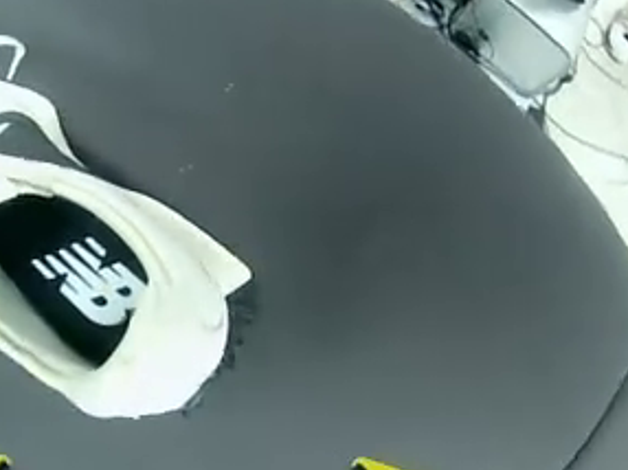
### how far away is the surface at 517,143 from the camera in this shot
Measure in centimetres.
26.5 cm or so.

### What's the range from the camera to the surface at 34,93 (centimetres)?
23.7 cm or so.

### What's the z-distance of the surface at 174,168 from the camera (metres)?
That's 0.242 m.

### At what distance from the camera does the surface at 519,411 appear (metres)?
It's roughly 0.252 m from the lens.

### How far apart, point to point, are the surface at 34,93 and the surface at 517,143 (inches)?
11.6 in or so.

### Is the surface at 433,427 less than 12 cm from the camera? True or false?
False.

